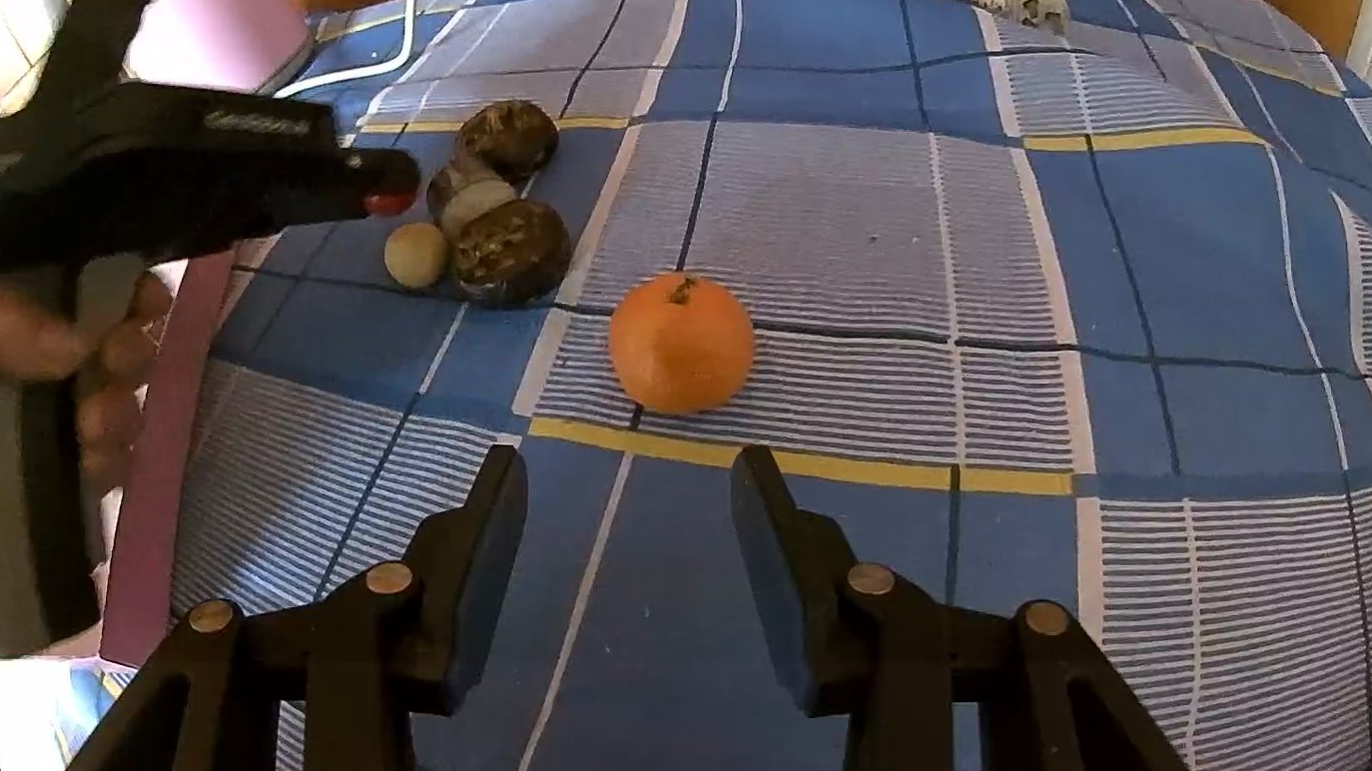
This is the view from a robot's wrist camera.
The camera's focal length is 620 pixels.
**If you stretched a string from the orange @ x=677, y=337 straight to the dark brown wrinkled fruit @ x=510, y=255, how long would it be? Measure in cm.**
Close to 8 cm.

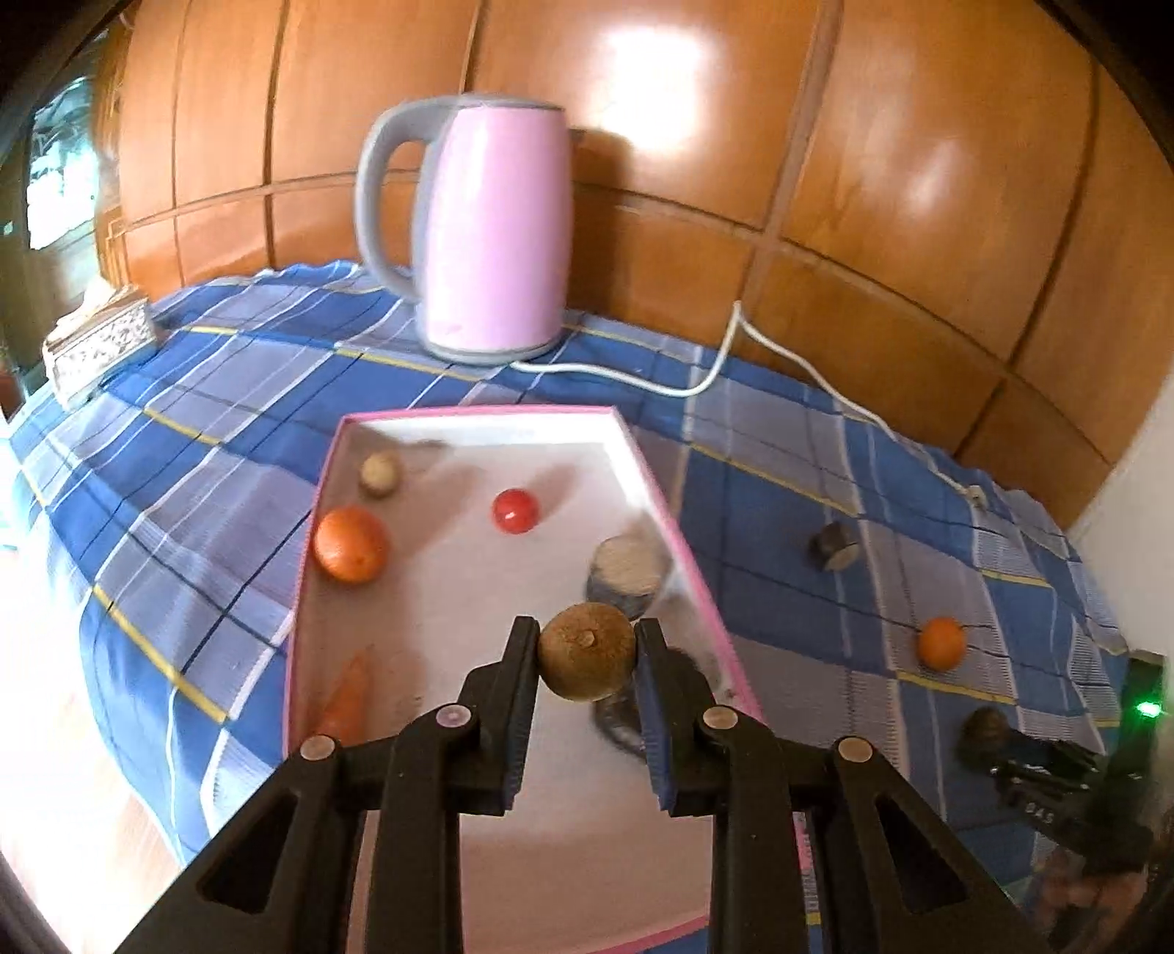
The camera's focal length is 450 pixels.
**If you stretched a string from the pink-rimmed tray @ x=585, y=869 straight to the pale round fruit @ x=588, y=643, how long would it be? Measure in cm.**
Close to 12 cm.

